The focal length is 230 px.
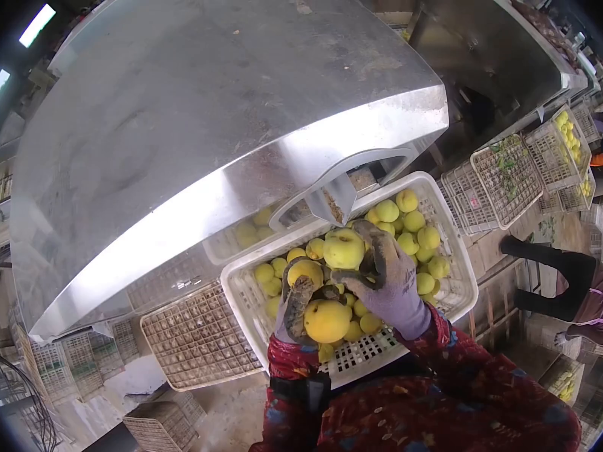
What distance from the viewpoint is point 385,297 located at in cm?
26.0

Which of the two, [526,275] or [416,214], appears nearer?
[416,214]

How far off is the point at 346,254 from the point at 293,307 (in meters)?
0.097

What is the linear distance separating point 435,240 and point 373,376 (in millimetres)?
374

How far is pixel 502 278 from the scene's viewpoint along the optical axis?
1154 mm

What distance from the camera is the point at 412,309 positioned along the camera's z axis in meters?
0.267

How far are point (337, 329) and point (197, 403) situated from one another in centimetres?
209.2

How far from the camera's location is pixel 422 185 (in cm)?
49.8

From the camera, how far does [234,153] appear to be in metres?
0.164

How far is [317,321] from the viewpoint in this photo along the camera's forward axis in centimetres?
28.9

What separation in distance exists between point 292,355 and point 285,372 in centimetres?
3.0

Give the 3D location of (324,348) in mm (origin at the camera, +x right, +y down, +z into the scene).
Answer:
(59, 315, 538)

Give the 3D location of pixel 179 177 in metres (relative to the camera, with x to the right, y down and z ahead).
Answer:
(-0.098, -0.040, 0.164)

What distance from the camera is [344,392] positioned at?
0.446 meters

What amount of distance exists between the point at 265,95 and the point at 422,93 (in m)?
0.144

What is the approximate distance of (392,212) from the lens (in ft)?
1.829

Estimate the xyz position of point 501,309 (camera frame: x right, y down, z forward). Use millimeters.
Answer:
(1462, 591, 1134)

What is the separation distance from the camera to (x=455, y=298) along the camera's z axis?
48.0cm

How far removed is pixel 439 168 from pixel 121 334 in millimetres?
2846
